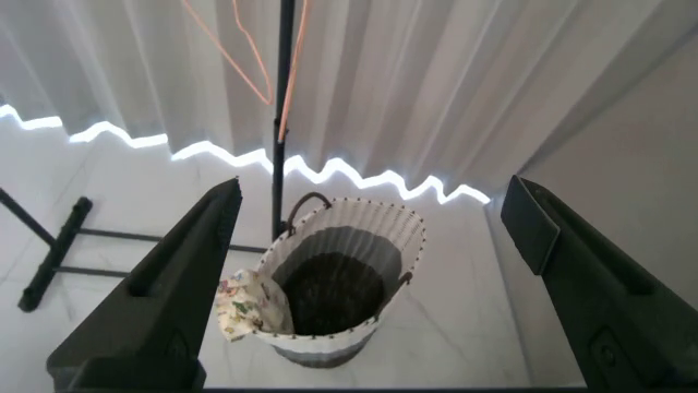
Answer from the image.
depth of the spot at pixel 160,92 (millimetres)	1222
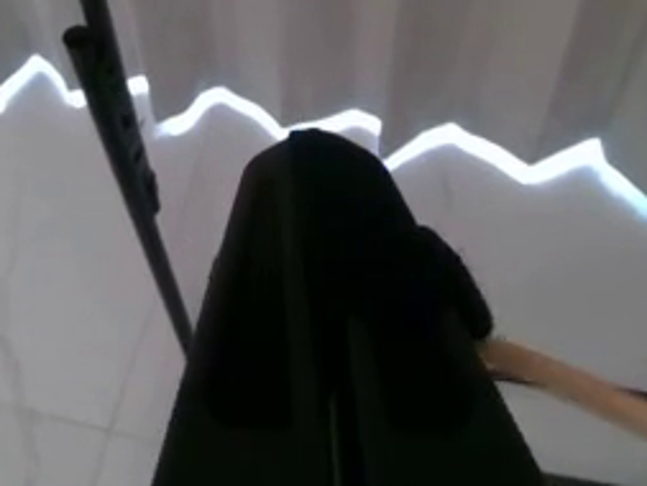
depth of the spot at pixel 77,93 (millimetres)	1472
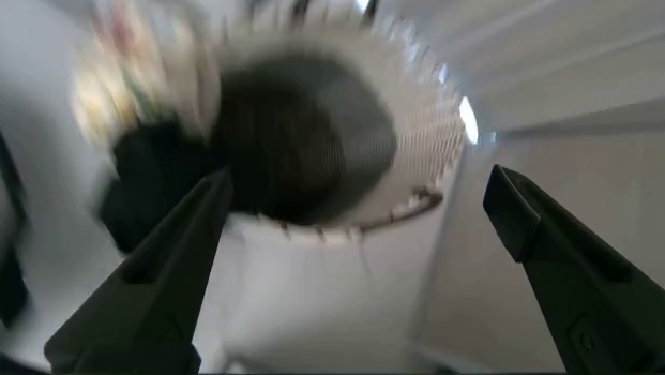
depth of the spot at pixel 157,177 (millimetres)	345
